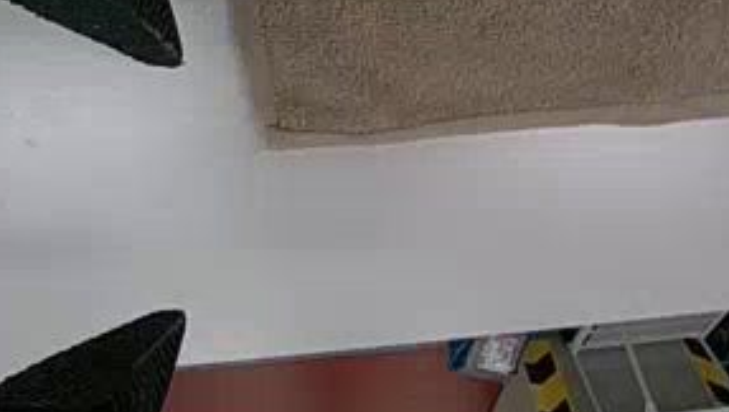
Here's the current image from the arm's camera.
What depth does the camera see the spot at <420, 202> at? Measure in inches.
10.9

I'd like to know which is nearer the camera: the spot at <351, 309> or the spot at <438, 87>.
spot at <438, 87>

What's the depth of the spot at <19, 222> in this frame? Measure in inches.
10.3

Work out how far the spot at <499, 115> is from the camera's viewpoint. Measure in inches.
9.1

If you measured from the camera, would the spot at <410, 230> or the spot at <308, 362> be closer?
spot at <410, 230>

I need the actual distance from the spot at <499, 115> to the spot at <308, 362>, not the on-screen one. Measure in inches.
79.6

